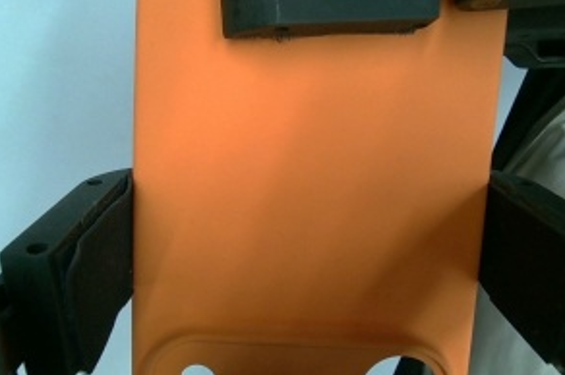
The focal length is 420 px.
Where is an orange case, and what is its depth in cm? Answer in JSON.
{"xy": [312, 140], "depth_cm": 8.1}
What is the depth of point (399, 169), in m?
0.081
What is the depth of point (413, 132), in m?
0.082
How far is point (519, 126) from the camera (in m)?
0.310
